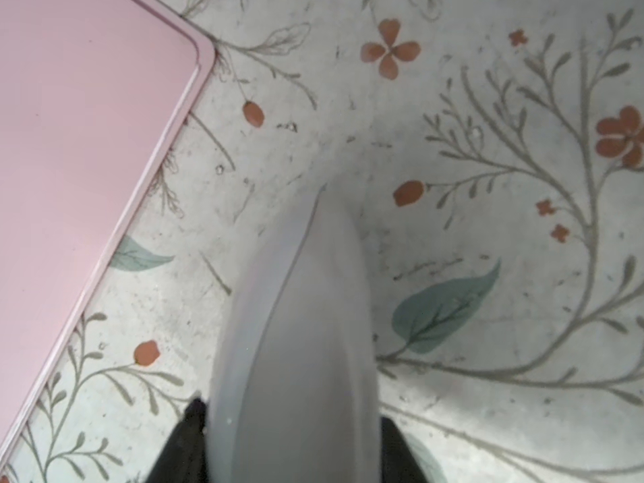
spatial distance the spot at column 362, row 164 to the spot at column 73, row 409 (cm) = 13.6
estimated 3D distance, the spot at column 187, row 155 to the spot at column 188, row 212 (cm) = 1.7
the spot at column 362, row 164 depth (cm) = 12.6
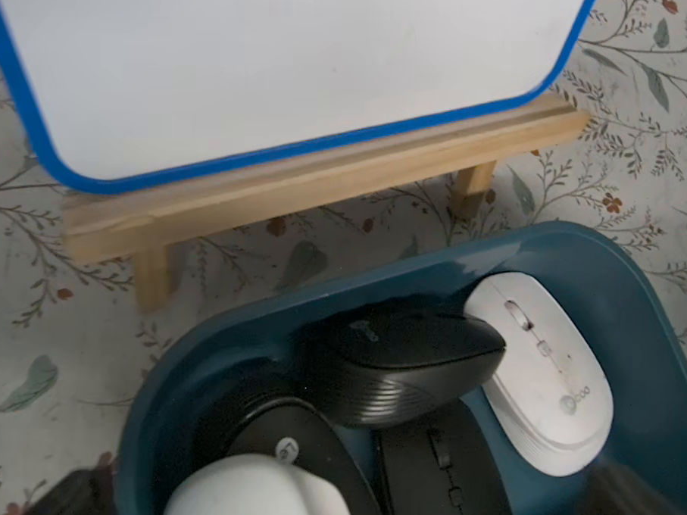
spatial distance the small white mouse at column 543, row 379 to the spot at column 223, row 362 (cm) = 15.7
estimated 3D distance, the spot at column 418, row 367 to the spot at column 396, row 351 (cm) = 1.1
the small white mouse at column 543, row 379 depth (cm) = 26.3
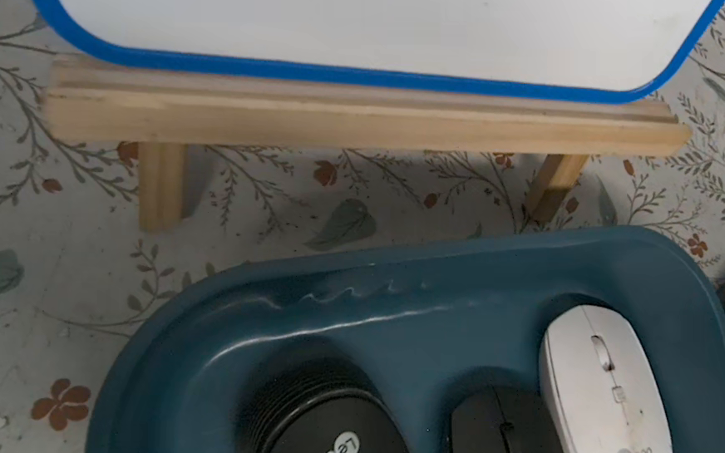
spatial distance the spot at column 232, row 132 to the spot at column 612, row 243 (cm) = 15.7
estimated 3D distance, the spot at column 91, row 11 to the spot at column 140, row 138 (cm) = 3.2
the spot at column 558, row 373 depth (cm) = 24.7
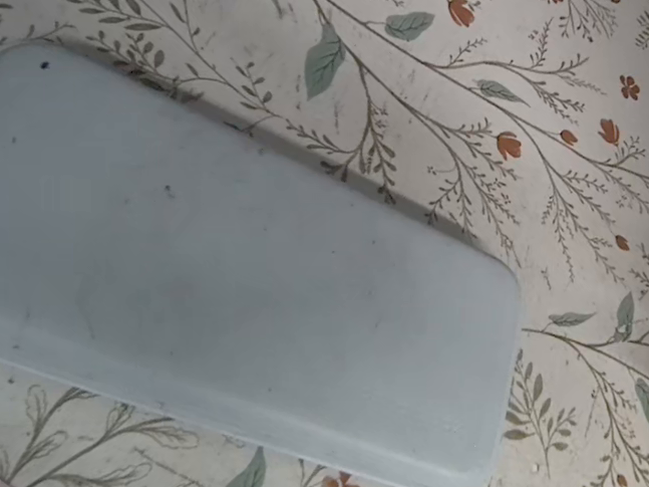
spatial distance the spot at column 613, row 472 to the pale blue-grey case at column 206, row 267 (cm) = 19.8
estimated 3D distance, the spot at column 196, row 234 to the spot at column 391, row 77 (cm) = 13.0
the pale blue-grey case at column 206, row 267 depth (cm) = 24.1
